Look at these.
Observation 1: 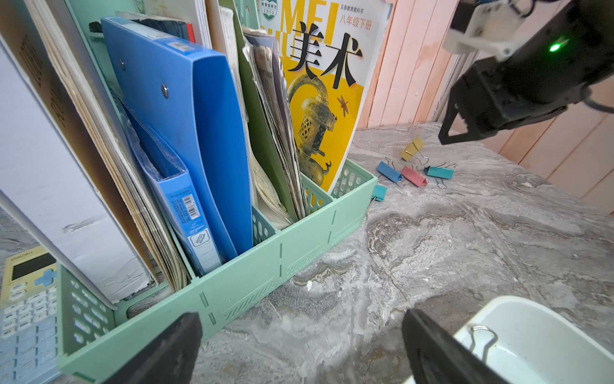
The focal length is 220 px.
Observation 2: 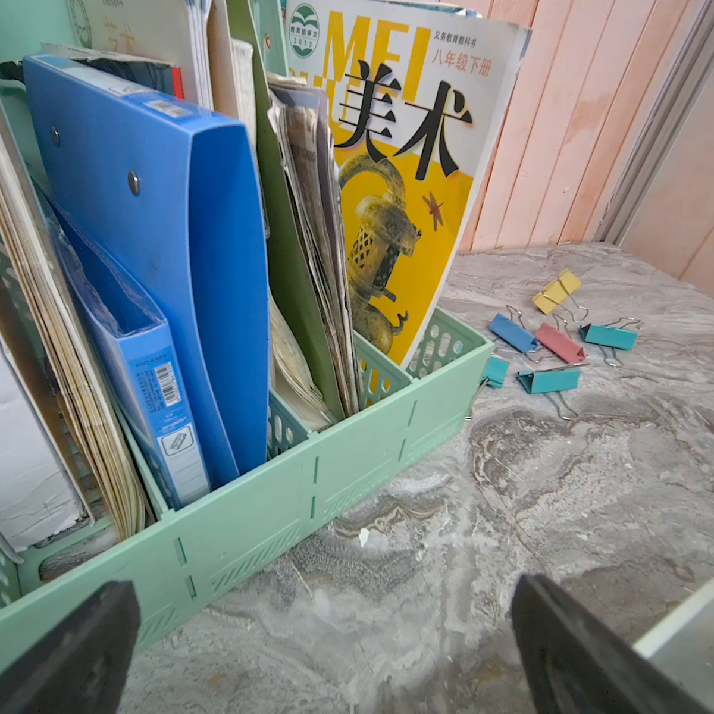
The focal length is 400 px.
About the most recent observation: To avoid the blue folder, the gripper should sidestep right.
